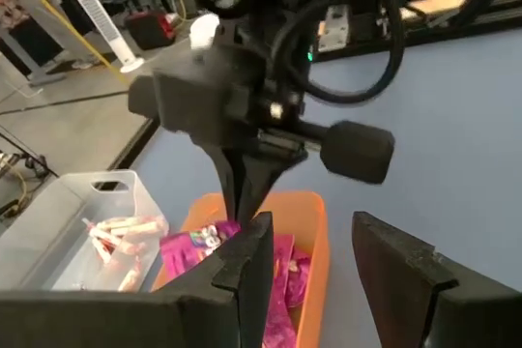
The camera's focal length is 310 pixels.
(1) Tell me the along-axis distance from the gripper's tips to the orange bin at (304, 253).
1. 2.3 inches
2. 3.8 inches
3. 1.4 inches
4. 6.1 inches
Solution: 4
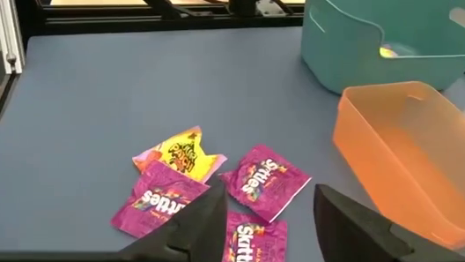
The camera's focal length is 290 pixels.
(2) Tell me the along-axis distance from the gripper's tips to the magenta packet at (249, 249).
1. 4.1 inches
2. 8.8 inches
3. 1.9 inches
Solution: 1
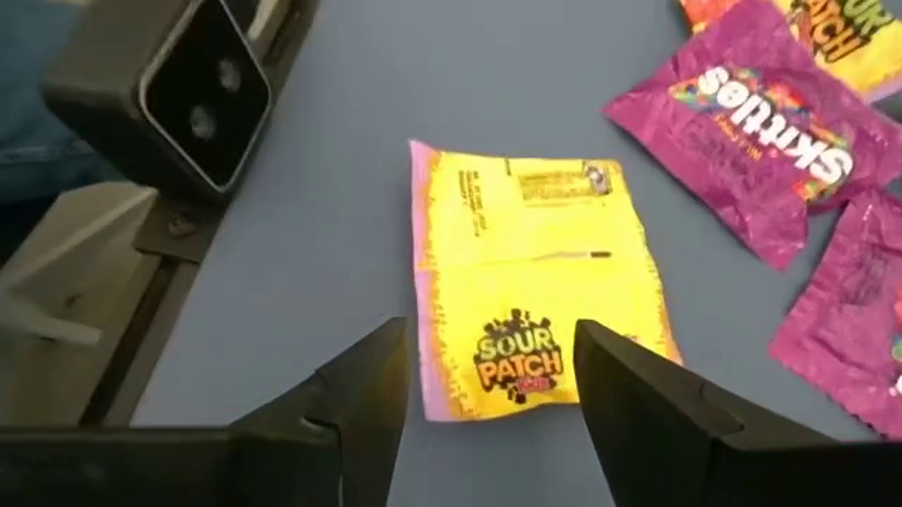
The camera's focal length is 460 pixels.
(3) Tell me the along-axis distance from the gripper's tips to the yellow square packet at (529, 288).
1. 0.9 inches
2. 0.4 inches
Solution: 1
